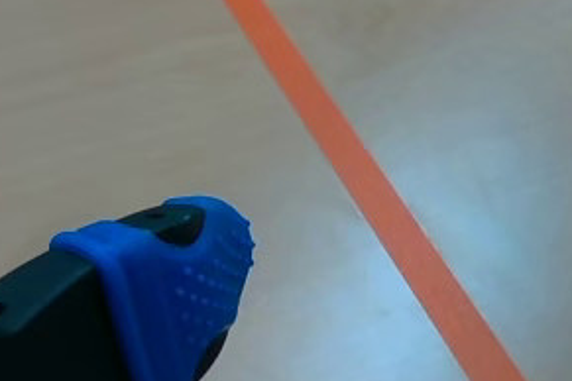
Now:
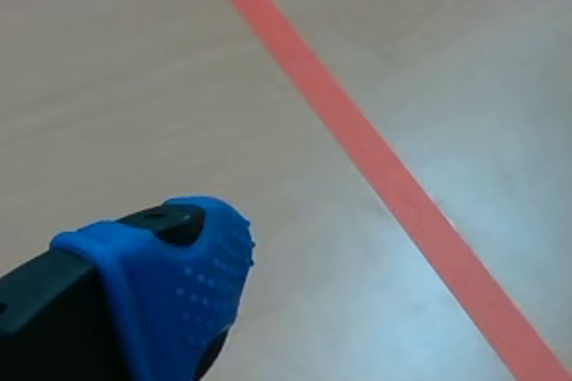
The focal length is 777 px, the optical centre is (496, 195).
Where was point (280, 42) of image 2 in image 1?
[264, 36]
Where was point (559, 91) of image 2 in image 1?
[542, 103]
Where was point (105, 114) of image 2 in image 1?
[80, 98]
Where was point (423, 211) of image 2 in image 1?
[396, 215]
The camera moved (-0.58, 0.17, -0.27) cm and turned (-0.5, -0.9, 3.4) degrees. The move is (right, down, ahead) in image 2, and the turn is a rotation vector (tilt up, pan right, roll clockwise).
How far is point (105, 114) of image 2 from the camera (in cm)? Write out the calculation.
In image 1: (80, 98)
Lens distortion: small
Corrected for the turn = (80, 98) rotated by (0.5, 0.9, -3.4) degrees = (90, 116)
Disparity in x = 90 - 105 = -15 px
Pixels from centre = 90 - 496 = -406 px
Depth = (focal length * move right - pixels from centre * move ahead) / disparity = (777 * (-0.58) - (-406) * (-0.27)) / (-15) = (-450.66 - 109.62) / (-15) = -560.28 / (-15) = 37.4 cm
